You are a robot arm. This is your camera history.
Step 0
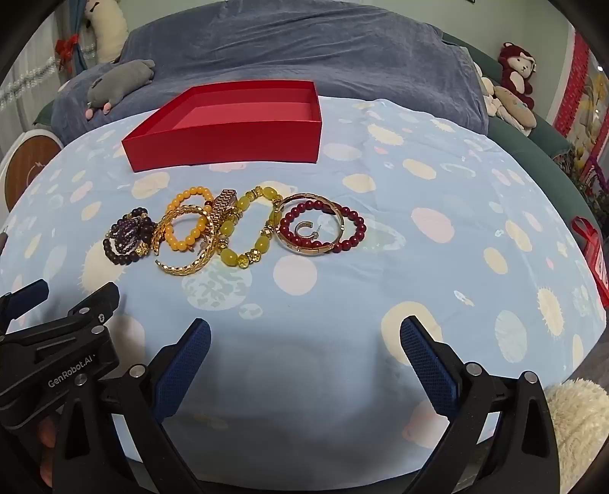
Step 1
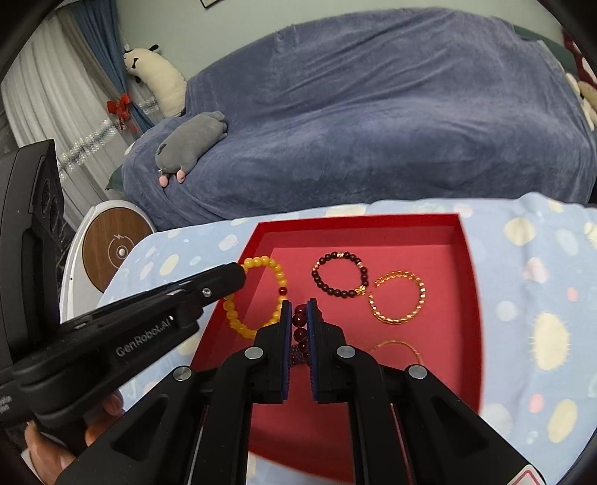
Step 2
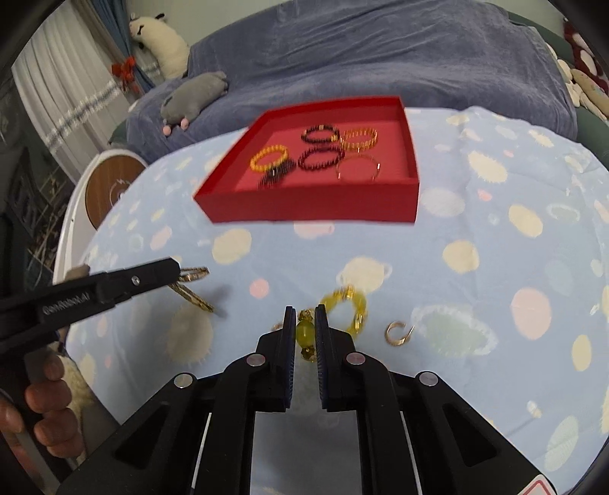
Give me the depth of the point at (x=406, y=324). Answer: 15 cm.
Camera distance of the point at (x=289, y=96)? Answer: Maybe 75 cm.
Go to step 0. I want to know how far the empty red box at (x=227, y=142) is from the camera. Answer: That's 22 cm.
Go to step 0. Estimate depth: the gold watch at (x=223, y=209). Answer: It's about 18 cm away.
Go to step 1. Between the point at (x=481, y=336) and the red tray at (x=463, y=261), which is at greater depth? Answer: The red tray at (x=463, y=261) is the more distant one.
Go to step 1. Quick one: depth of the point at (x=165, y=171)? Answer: I'd say 92 cm.
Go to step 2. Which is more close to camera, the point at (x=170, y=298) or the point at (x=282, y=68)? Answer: Pretty sure it's the point at (x=170, y=298).
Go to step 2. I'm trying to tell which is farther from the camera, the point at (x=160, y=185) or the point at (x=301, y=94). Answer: That would be the point at (x=301, y=94).
